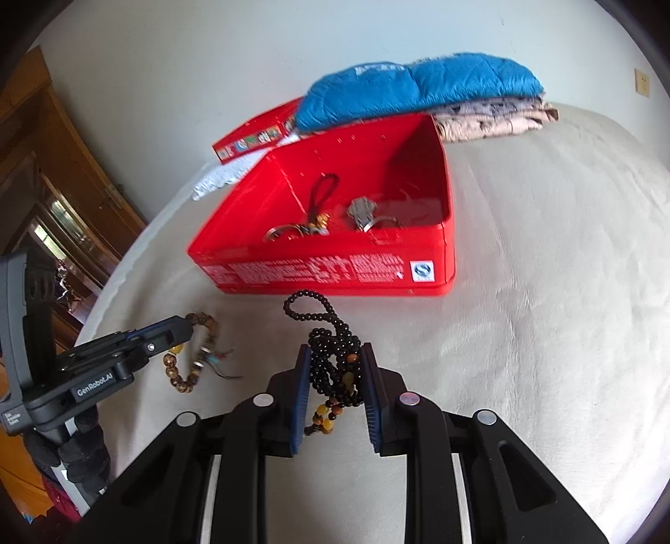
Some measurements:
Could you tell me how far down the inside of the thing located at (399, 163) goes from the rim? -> about 64 millimeters
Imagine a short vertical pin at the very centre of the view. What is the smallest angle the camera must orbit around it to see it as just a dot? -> about 45 deg
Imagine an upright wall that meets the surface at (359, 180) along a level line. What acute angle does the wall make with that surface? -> about 89 deg
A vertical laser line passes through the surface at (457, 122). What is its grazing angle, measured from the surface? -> about 71 deg
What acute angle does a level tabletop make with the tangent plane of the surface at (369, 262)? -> about 88 deg
